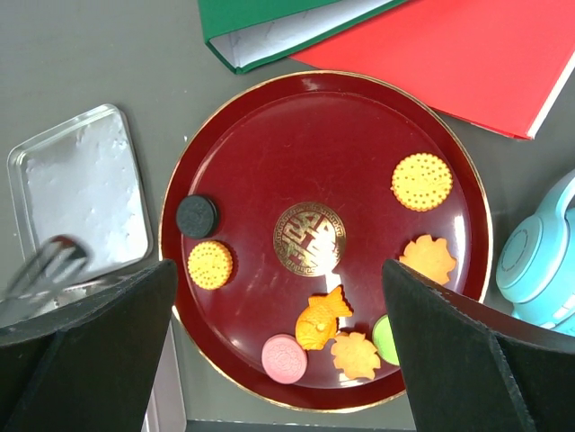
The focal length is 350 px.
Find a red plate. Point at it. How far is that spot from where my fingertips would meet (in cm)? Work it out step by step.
Where the fingertips would meet: at (278, 266), depth ≈ 14.9 cm
Red plate: at (320, 137), depth ≈ 33.2 cm
Ahead = object depth - fingertip depth = 33.2 - 14.9 = 18.3 cm
Right of the fingertips ≈ 3.5 cm
Down from the fingertips ≈ -9.7 cm
Distance = √(ahead² + right² + down²) = √(18.3² + 3.5² + (-9.7)²) = 21.0 cm
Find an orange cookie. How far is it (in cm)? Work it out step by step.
Position in the image: (426, 256)
Edges: (410, 243), (452, 267)
Apparent span = √((452 - 410)² + (267 - 243)²) = 48 px
Real span ≈ 3.8 cm
Distance from the camera = focal length · real span / apparent span = 350 · 3.8 / 48 = 27.7 cm
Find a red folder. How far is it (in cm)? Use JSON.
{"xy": [488, 62], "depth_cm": 27.1}
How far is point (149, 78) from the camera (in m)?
0.395
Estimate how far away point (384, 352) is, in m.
0.301
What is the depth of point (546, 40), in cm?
25.2
